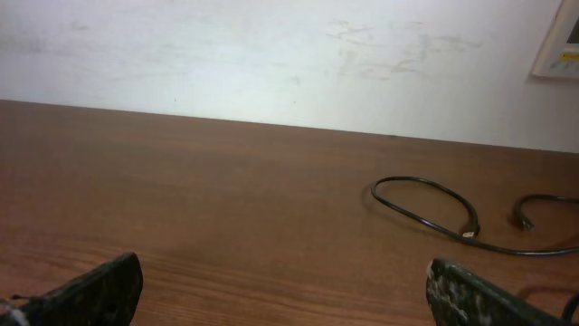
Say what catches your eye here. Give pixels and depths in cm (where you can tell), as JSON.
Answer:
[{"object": "cables", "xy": [469, 233]}, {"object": "white wall", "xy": [270, 54], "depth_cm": 57.3}]

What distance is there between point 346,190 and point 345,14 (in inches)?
12.49

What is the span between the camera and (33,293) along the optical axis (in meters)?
0.270

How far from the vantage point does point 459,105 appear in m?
0.566

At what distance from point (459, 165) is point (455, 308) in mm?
508

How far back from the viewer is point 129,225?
355 mm

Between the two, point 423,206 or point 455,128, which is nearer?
point 423,206

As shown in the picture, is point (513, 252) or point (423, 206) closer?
point (513, 252)

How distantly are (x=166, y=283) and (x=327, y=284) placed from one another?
15.9cm

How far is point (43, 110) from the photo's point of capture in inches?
25.88

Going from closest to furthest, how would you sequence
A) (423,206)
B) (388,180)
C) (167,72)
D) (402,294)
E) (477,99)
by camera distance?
1. (402,294)
2. (423,206)
3. (388,180)
4. (477,99)
5. (167,72)

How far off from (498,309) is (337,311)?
0.227 m

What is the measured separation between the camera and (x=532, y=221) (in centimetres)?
39.1

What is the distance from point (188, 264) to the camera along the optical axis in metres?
0.307

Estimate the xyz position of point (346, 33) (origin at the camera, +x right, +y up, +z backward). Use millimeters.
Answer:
(108, 235, -536)

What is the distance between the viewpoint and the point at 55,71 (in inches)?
25.75

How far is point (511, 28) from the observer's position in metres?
0.494

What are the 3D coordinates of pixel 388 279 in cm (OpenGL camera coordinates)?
(10.5, -12.0, -30.1)
